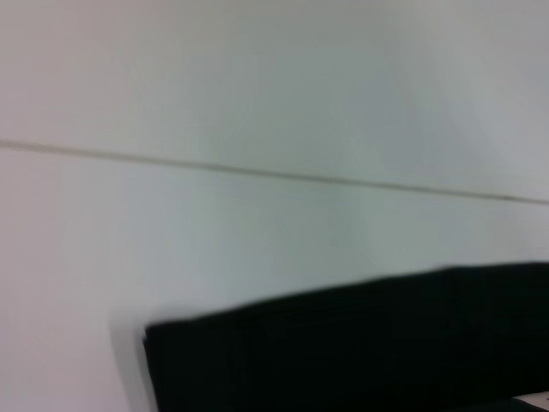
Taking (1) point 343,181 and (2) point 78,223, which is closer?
(2) point 78,223

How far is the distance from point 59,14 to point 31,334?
0.671 ft

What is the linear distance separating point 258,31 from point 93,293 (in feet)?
0.845

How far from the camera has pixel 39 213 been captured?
256 mm

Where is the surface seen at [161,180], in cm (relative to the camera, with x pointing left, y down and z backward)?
(6.1, -1.6, -29.9)

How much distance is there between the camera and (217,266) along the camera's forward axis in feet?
0.934

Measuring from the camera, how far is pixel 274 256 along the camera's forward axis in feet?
1.003

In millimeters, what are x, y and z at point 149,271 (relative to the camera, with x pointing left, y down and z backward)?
(60, 32, -266)

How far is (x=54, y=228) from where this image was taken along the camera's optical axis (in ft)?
0.836

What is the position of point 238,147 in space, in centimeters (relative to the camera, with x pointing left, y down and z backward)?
(2.0, -4.0, -33.9)

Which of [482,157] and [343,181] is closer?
[343,181]

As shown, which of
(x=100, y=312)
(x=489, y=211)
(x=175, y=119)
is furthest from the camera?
(x=489, y=211)

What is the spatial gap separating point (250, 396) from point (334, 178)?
170 mm

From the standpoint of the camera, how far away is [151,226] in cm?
28.1

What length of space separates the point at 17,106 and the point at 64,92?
28 millimetres

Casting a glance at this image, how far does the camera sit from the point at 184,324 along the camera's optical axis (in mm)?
254

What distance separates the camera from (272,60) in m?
0.404

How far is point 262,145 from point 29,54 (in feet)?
0.488

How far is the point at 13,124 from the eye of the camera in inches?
10.81

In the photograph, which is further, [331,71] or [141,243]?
[331,71]

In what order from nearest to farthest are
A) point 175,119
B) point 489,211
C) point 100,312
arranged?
point 100,312 < point 175,119 < point 489,211

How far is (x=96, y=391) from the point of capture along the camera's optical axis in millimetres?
224

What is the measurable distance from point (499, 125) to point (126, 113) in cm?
37.1
